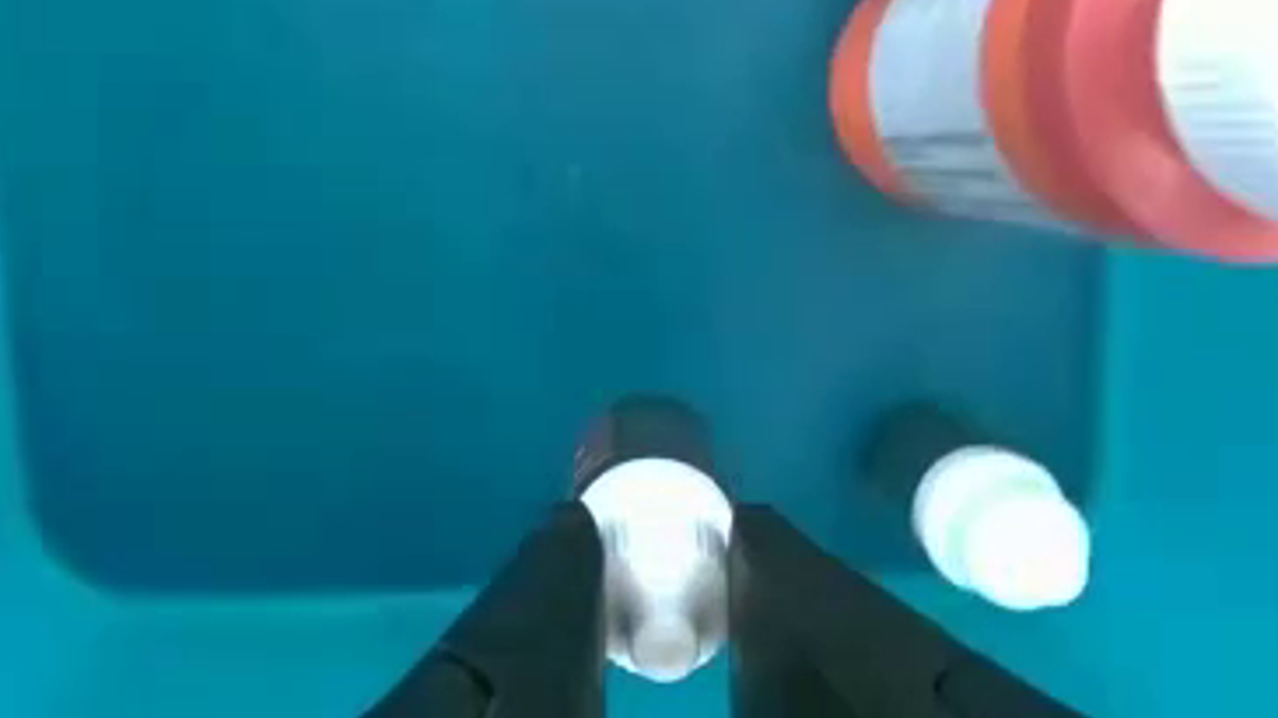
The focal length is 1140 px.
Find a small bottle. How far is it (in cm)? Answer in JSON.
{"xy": [1003, 527], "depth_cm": 13.4}
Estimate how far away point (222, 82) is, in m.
0.166
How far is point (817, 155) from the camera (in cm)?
16.7
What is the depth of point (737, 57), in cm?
16.5
